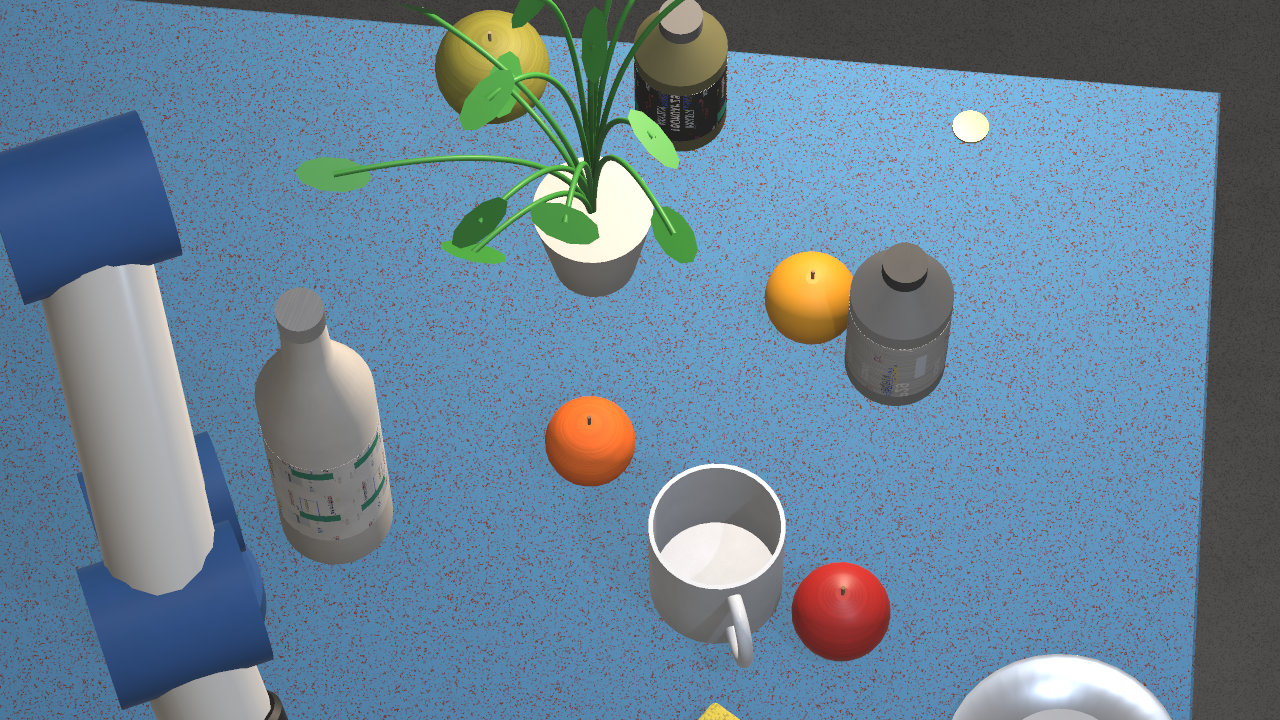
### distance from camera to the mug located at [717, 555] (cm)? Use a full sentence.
From the lens, the mug located at [717, 555] is about 269cm away.

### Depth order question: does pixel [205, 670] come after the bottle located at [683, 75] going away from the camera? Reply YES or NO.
NO

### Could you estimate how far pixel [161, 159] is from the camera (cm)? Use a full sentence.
Pixel [161, 159] lies at roughly 283cm from the camera.

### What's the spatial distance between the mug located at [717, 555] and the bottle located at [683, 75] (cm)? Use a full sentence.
The straight-line distance between the mug located at [717, 555] and the bottle located at [683, 75] is 33cm.

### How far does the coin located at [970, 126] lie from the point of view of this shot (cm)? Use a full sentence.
From the lens, the coin located at [970, 126] is about 284cm away.

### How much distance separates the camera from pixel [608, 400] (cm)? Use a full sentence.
The depth at pixel [608, 400] is 270cm.

